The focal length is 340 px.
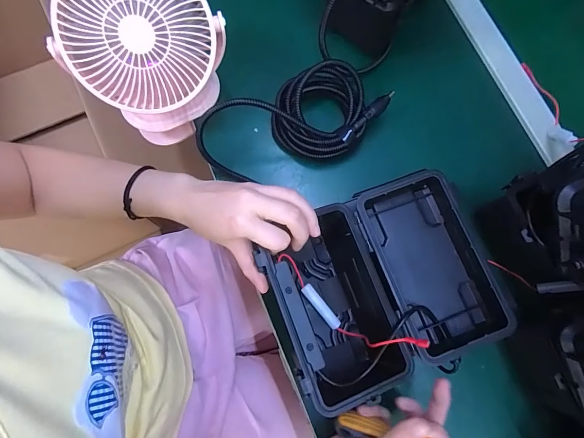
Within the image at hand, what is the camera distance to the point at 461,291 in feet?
1.19

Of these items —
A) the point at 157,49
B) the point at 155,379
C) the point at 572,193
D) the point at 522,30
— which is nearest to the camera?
the point at 572,193

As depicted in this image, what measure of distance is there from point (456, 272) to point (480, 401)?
5.94 inches

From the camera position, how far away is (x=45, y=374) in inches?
8.22

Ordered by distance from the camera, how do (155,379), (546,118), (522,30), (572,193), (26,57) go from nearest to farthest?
(572,193), (155,379), (546,118), (522,30), (26,57)

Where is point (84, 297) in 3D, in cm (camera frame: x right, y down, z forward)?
(-15.5, 5.9, 25.7)

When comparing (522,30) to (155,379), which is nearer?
(155,379)

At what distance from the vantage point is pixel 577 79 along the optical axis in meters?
0.80

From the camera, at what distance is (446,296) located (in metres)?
0.36

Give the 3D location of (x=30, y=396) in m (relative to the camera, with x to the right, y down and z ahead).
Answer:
(-0.149, 0.102, 0.197)

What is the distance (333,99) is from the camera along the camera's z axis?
0.45m

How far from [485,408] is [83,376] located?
39.8cm

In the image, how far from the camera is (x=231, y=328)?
0.53 metres

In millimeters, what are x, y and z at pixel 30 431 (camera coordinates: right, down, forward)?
(-145, 118, 192)

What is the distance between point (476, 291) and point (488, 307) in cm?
1.9

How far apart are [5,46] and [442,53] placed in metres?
1.03

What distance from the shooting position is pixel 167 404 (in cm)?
40.9

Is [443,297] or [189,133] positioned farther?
[189,133]

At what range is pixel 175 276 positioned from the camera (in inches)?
20.48

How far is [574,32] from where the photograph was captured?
2.501 feet

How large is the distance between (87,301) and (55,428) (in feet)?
0.27

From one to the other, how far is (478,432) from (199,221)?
378mm

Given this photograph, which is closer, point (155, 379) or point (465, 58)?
point (155, 379)
